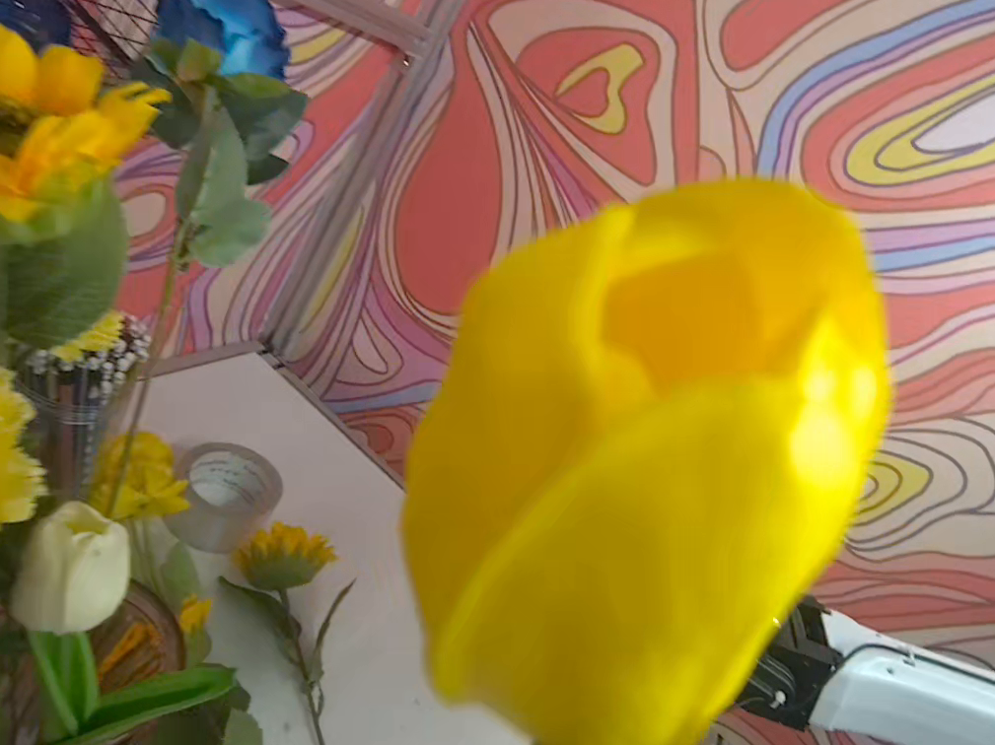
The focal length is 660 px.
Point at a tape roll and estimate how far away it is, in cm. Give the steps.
Pixel: (223, 493)
Endpoints: (210, 553), (237, 445)
Size in pixels = sqrt((237 - 210)^2 + (553 - 445)^2) = 111 px
Real size: about 10.9 cm
Distance from the camera = focal length * real size / size in pixels = 660 * 10.9 / 111 = 64.8 cm
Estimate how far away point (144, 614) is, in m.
0.340
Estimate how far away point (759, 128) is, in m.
0.729
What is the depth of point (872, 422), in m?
0.074
